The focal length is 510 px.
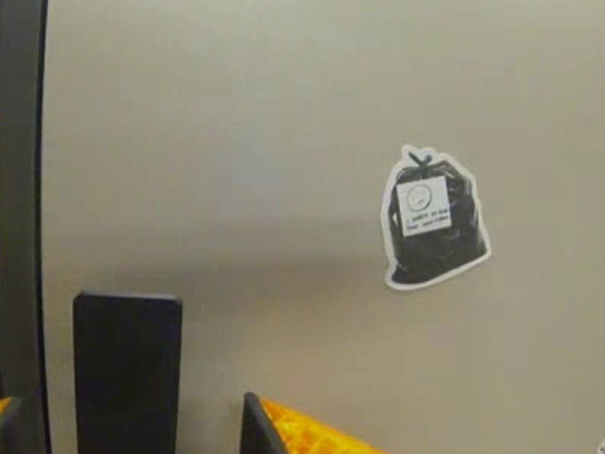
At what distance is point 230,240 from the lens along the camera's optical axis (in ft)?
0.534

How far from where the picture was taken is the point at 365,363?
0.588 ft

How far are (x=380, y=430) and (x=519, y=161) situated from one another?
0.130 meters

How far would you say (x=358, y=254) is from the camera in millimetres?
174

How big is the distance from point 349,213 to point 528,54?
114 millimetres

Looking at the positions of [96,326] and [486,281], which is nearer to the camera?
[96,326]

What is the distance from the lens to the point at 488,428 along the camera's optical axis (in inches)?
7.84

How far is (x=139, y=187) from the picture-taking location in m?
0.154

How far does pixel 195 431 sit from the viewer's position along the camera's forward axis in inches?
6.59

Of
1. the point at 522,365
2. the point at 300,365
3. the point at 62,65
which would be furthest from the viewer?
the point at 522,365

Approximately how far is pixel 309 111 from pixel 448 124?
5.5 centimetres

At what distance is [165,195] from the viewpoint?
15.6 centimetres

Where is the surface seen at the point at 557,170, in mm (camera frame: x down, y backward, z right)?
(-24, -193, 114)

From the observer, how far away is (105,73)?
14.8cm

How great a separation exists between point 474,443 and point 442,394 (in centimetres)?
4.2

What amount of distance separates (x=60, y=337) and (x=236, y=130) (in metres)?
0.101

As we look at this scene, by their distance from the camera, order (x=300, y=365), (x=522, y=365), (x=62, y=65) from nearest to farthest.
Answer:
1. (x=62, y=65)
2. (x=300, y=365)
3. (x=522, y=365)

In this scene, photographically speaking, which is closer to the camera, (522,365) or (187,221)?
(187,221)

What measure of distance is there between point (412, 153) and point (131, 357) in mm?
127

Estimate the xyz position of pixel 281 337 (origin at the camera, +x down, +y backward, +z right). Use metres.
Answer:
(0.044, -0.171, -0.006)

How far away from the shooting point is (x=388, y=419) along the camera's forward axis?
185 millimetres

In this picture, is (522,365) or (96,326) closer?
(96,326)

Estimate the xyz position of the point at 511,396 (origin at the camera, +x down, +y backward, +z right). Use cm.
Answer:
(8.5, -20.0, 10.1)
